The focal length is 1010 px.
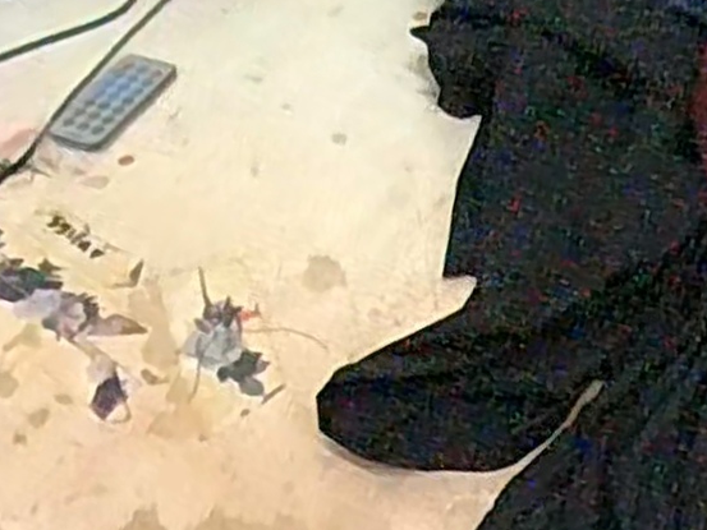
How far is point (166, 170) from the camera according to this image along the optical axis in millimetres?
585

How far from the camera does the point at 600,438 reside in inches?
16.54

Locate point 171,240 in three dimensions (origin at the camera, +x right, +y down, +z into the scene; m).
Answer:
(-0.096, -0.013, 0.544)

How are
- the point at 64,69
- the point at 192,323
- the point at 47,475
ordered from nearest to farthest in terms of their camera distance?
1. the point at 47,475
2. the point at 192,323
3. the point at 64,69

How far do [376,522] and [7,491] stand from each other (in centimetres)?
16.3

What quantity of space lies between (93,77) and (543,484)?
0.390 metres

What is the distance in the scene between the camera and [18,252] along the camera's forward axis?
55.1cm

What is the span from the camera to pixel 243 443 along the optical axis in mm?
458

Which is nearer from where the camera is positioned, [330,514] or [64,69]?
[330,514]

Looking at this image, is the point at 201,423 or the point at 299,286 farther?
the point at 299,286

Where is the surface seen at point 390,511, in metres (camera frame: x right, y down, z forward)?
(0.016, 0.105, 0.427)

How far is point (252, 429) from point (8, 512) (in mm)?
108

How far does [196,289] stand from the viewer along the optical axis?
520 millimetres

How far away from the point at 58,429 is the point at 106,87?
0.244 metres

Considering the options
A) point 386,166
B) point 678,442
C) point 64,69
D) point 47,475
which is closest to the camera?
point 678,442

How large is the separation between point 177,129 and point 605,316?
28.8 cm

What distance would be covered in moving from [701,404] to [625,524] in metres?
0.063

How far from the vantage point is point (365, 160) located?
575 millimetres

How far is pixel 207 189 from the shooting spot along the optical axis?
56.8 centimetres

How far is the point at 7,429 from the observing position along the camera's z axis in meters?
0.474

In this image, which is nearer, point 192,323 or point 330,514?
point 330,514

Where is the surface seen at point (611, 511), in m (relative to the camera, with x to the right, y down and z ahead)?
(0.104, 0.099, 0.399)

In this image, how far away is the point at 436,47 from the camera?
23.41 inches
